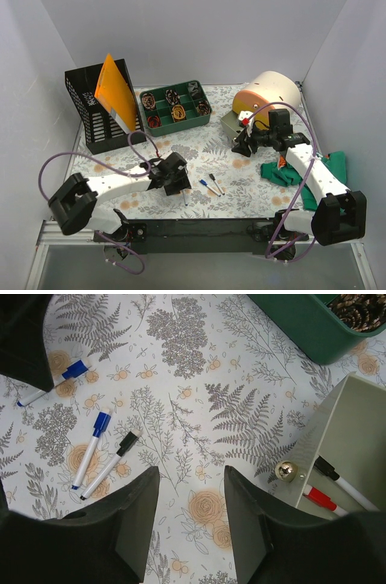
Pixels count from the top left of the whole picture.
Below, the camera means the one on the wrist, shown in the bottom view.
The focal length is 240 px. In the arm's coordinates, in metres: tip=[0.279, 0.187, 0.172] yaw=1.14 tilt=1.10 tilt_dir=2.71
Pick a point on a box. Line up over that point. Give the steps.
Box: at (356, 445)
Where the gripper would land: (191, 484)
Error right in the image ≈ 0.192 m
Error up in the image ≈ 0.043 m
Image right, in the arm's axes = (cos(yaw), sin(yaw)) = (cos(1.14), sin(1.14)) = (0.418, 0.909)
Image up, in the arm's axes = (-sin(yaw), cos(yaw)) = (-0.909, 0.418)
Move = error right * image right + error up * image up = 0.192 * (0.418, 0.909) + 0.043 * (-0.909, 0.418) = (0.041, 0.193) m
Goal = tip + move = (0.279, 0.187) + (0.041, 0.193) = (0.320, 0.380) m
Distance to move = sqrt(0.041^2 + 0.193^2) = 0.197 m
Lined up before the move (within 0.02 m)? 0.197 >= 0.02, so no
